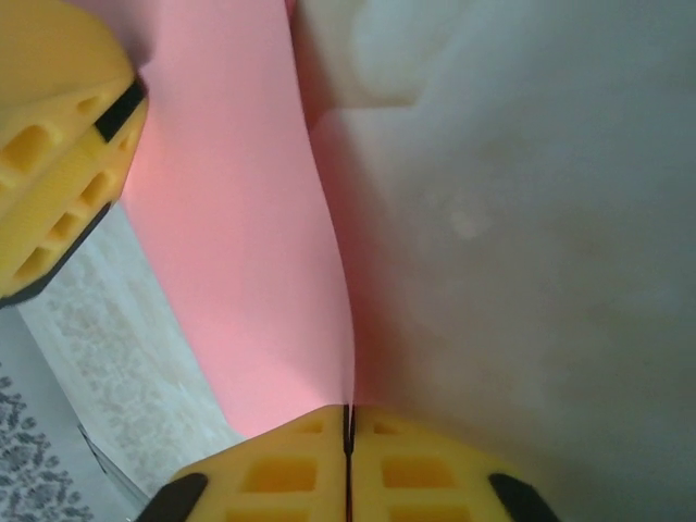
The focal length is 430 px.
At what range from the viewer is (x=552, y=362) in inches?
2.49

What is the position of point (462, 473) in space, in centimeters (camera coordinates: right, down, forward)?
(1.7, 3.1, 6.4)

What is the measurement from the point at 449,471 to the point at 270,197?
6.1 cm

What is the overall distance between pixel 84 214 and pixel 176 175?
2.7cm

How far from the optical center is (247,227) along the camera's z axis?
10.0 cm

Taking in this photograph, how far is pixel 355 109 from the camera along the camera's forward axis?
2.66 inches

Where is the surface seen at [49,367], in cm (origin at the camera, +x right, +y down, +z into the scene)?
(-36.3, 12.3, 51.4)

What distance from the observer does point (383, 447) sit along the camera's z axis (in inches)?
2.81

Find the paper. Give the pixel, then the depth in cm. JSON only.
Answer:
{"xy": [239, 239], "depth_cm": 10.5}

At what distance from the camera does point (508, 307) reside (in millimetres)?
64

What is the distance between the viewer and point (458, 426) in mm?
82

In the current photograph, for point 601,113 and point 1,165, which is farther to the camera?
point 1,165

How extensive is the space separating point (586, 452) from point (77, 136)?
0.356ft

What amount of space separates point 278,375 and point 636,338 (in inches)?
3.53

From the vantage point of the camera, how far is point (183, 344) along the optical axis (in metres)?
0.163

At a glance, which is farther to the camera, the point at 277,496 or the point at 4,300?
the point at 4,300

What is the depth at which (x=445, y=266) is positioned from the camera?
6.9 centimetres

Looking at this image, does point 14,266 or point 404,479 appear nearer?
point 404,479
